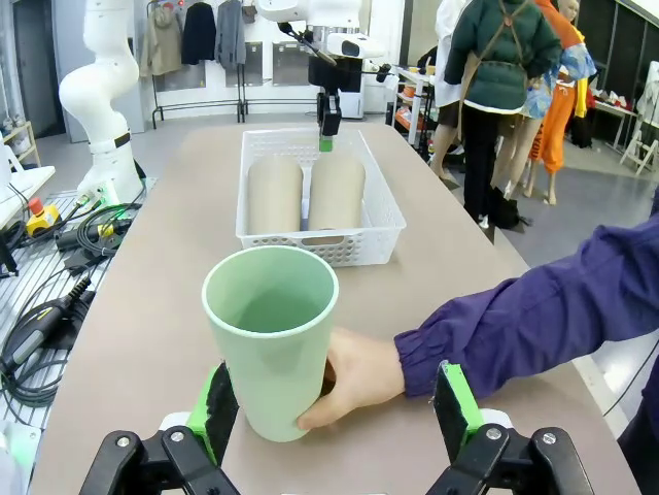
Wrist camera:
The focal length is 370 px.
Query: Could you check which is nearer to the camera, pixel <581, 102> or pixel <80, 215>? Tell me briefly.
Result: It looks like pixel <80, 215> is nearer.
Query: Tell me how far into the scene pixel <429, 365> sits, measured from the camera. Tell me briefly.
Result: 0.31 metres or so.
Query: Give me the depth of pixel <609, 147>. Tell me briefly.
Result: Depth: 4.16 metres.
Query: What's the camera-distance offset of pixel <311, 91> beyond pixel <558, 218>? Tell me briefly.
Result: I'd say 1.26 metres.
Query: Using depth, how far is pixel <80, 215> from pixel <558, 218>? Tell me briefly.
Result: It's about 2.78 metres.
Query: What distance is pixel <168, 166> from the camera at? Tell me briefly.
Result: Roughly 0.76 metres from the viewpoint.
